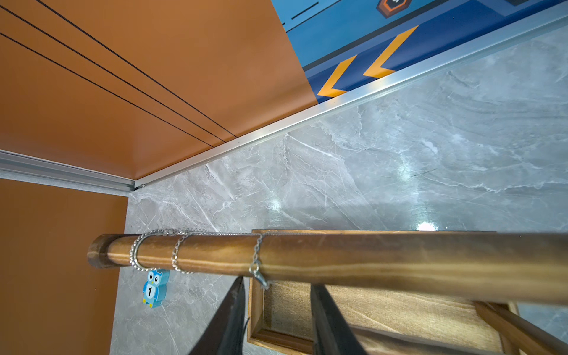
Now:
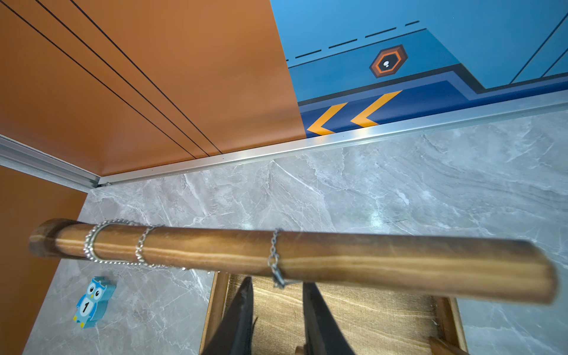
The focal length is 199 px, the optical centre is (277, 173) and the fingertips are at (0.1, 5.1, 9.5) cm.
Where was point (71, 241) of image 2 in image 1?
[119, 255]
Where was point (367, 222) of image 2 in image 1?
[393, 178]
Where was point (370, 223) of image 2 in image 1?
[397, 179]
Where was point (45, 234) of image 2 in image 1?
[98, 250]
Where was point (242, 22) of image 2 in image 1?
out of view
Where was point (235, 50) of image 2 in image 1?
[228, 27]
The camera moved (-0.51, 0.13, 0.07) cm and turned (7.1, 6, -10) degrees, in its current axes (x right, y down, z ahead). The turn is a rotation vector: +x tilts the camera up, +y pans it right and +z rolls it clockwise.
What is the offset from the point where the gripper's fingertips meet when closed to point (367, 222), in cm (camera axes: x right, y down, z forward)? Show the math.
Match in image 1: (393, 178)
Lens distortion: small
With the camera's turn undone = (393, 178) rotated by (-7.1, -6, 10) degrees = (364, 220)
Parallax in x = 364 - 367 = -3 px, too small to triangulate
Depth ≈ 30.4 cm
Right of the camera ≈ 13.8 cm
Down from the camera ≈ 6.9 cm
From the fingertips = (right, down, depth) - fingertips = (13.8, 6.9, 30.4) - (0.1, 5.1, 9.5) = (13.7, 1.8, 20.9) cm
Between the fingers? no
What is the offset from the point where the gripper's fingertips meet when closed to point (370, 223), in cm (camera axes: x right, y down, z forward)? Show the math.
Match in image 1: (397, 179)
Lens distortion: small
With the camera's turn undone = (397, 179) rotated by (-7.1, -6, 10) degrees = (367, 221)
Parallax in x = 367 - 370 = -3 px, too small to triangulate
Depth ≈ 30.1 cm
Right of the camera ≈ 14.1 cm
Down from the camera ≈ 7.1 cm
From the fingertips = (right, down, depth) - fingertips = (14.1, 7.1, 30.1) - (0.1, 5.1, 9.5) = (14.0, 2.0, 20.6) cm
Between the fingers? no
